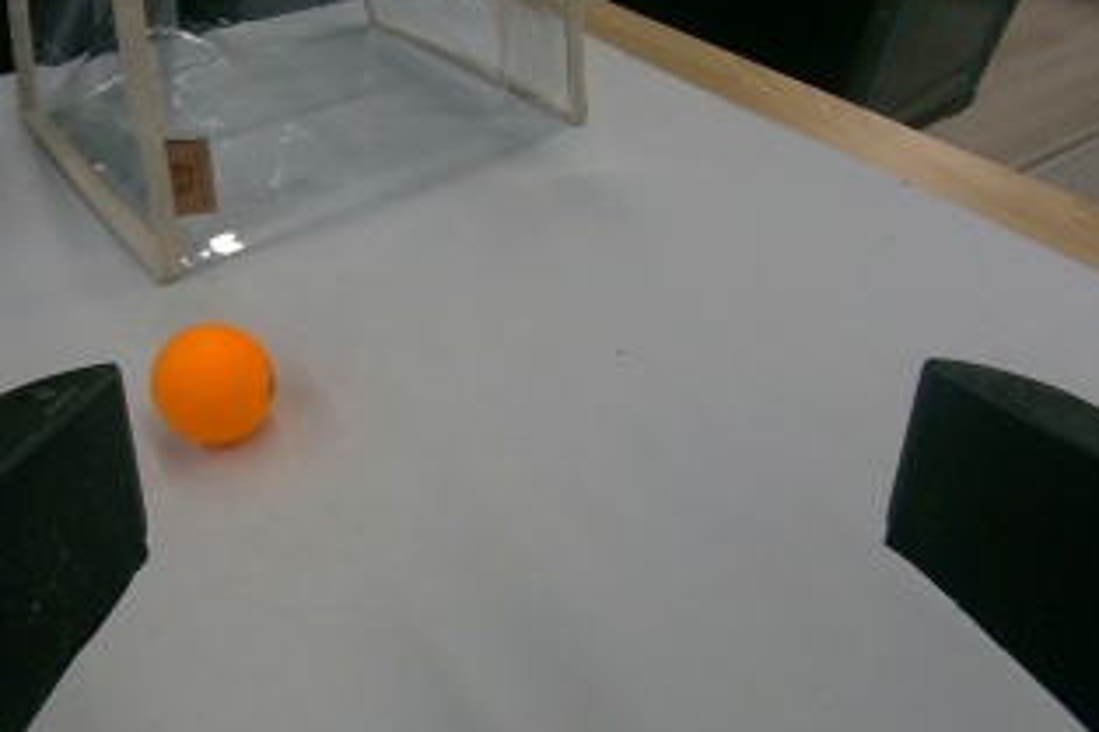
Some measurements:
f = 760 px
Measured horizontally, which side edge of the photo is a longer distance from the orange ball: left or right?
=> right
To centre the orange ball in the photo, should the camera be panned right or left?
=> left
